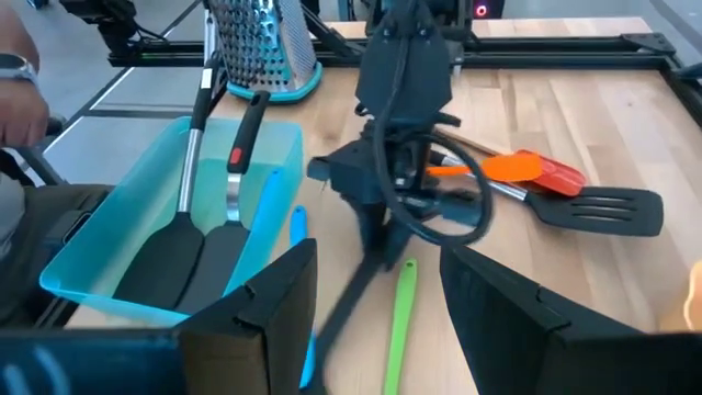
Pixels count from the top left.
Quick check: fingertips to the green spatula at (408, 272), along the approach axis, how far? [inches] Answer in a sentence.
Counting only the direction the gripper points, the green spatula at (408, 272) is ahead of the jaw tips by 8.5 inches.

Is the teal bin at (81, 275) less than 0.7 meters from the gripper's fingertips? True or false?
true

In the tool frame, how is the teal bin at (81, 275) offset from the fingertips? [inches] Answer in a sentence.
It's 11.5 inches to the left, 6.0 inches down and 8.6 inches forward in the gripper's frame.

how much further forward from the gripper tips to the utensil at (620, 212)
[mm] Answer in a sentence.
The approach depth from the fingertips to the utensil at (620, 212) is about 228 millimeters.

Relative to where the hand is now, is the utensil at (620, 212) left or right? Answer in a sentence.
Relative to the end effector, the utensil at (620, 212) falls on the right.

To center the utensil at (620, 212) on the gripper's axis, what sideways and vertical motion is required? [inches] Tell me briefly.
You'd move 10.2 inches to the right and 3.3 inches down.

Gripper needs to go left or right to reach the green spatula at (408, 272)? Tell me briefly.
The green spatula at (408, 272) lies to the gripper's right.

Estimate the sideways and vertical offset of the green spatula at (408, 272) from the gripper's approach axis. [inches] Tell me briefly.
Move 1.9 inches to the right and 5.7 inches down.

